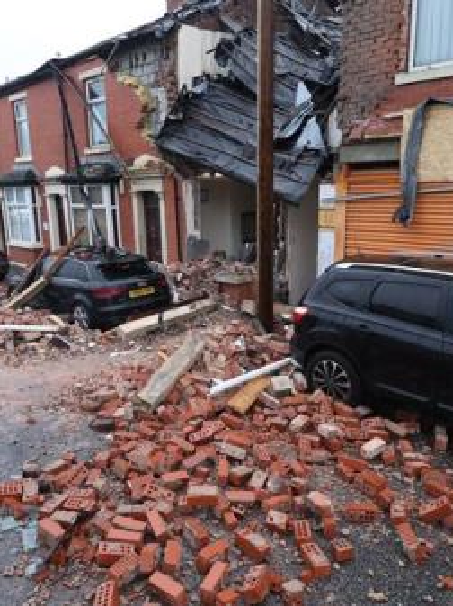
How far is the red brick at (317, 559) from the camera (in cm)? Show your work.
Endpoints: (302, 543), (327, 576)
True span ≈ 26.9 cm
Apparent span = √((327 − 302)² + (576 − 543)²) = 41 px
Focal length ≈ 510 px
Distance = focal length × true span / apparent span = 510 × 26.9 / 41 = 334.6 cm
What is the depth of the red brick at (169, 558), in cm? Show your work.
Endpoints: (175, 538), (168, 573)
True span ≈ 23.1 cm
Apparent span = √((175 − 168)² + (573 − 538)²) = 36 px
Distance = focal length × true span / apparent span = 510 × 23.1 / 36 = 327.2 cm
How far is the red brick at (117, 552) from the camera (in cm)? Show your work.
Endpoints: (95, 548), (135, 552)
True span ≈ 25.8 cm
Apparent span = √((135 − 95)² + (552 − 548)²) = 40 px
Distance = focal length × true span / apparent span = 510 × 25.8 / 40 = 328.9 cm
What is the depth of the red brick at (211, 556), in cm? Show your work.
Endpoints: (195, 567), (228, 540)
True span ≈ 27.5 cm
Apparent span = √((228 − 195)² + (567 − 540)²) = 43 px
Distance = focal length × true span / apparent span = 510 × 27.5 / 43 = 326.2 cm
